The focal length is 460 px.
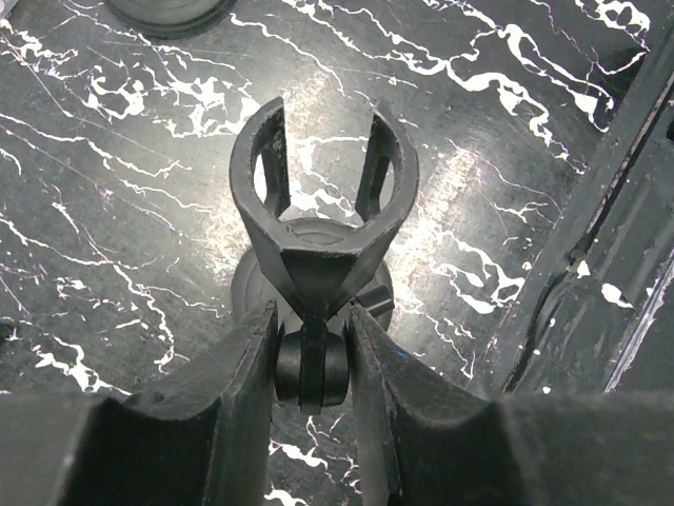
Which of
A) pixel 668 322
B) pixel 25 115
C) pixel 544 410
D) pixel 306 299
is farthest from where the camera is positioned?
pixel 668 322

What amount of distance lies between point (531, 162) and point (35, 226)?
0.368 metres

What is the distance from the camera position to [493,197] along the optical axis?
0.350m

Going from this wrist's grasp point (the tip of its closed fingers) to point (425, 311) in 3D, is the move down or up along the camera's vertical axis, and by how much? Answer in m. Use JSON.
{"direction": "down", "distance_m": 0.024}

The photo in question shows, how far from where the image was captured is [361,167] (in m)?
0.339

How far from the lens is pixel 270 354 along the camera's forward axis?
0.376ft

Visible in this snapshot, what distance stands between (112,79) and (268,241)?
11.42 inches

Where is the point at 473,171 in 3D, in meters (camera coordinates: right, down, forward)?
(0.103, -0.062, 0.349)

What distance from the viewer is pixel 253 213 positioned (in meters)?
0.099

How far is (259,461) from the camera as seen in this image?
0.096 meters

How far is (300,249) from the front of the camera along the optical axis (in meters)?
0.099

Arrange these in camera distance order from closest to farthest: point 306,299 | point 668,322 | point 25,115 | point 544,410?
point 544,410
point 306,299
point 25,115
point 668,322

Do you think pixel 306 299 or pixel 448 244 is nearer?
pixel 306 299

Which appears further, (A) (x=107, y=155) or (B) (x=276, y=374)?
(A) (x=107, y=155)

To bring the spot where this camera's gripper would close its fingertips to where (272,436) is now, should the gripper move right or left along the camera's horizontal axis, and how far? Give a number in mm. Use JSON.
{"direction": "left", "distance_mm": 39}

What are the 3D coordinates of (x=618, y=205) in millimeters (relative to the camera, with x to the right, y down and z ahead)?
(221, -37, 363)

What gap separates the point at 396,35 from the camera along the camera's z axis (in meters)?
0.345

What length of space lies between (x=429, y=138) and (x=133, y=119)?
0.712 feet

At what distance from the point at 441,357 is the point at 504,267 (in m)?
0.084

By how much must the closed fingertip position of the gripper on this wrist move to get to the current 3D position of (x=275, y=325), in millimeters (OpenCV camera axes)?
(-9, 1, -24)

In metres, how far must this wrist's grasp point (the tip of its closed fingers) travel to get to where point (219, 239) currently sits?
0.195

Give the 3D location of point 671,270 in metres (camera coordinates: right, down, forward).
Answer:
(0.262, 0.014, 0.363)

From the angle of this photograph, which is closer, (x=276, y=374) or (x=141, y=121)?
(x=276, y=374)

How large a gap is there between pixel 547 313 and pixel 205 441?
0.351 meters

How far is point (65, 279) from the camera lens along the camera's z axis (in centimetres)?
31.3

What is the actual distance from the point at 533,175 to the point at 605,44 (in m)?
0.121

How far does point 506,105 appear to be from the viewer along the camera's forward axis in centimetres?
35.3
